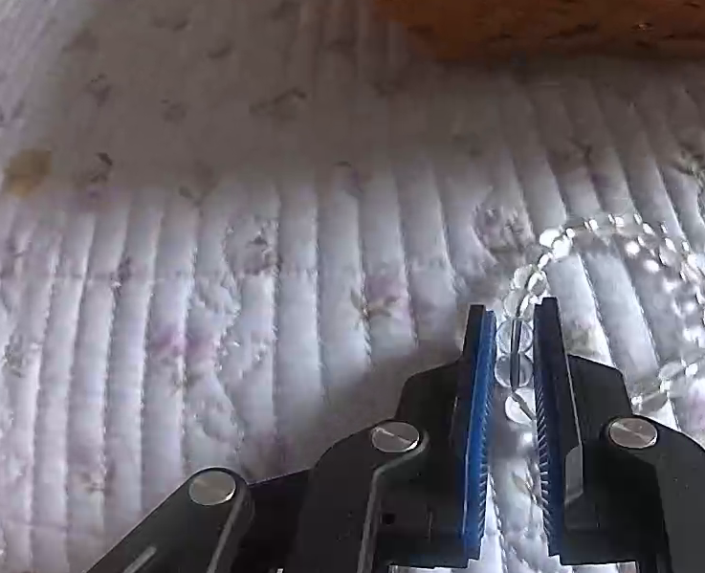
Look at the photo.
does the spot at pixel [438, 281] sit closer to the lens than the spot at pixel [309, 33] does
Answer yes or no.
Yes.
does the spot at pixel [532, 39] sit closer to the lens than the spot at pixel [544, 553] does
Answer yes or no.
No.
does the spot at pixel [342, 9] sit closer to the lens than the spot at pixel [310, 153] does
Answer yes or no.
No.
Say the depth of the spot at pixel [290, 187]. I need it in inches.
About 6.3 inches.
How far are the spot at pixel [438, 281] and the spot at pixel [544, 553] from each other (inches)?
About 2.7 inches.
